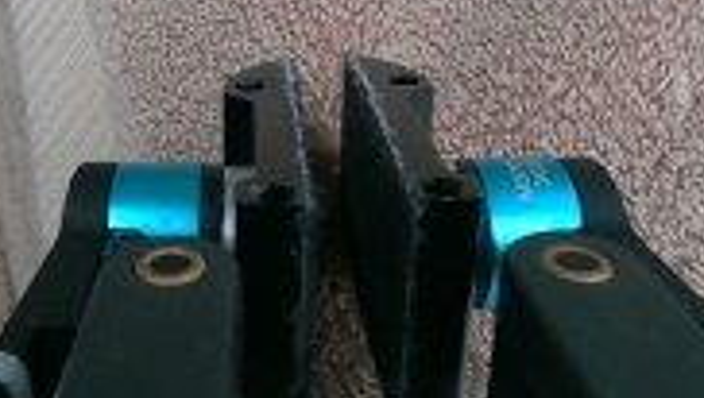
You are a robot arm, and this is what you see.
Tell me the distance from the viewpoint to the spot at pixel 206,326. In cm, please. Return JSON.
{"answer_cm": 6.4}

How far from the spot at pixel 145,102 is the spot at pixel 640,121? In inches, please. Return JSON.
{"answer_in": 3.2}

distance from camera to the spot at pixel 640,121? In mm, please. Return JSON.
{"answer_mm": 137}

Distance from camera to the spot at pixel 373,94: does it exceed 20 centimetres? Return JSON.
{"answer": false}

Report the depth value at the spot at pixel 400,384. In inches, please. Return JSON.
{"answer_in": 3.5}

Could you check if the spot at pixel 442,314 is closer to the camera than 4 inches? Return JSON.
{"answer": true}

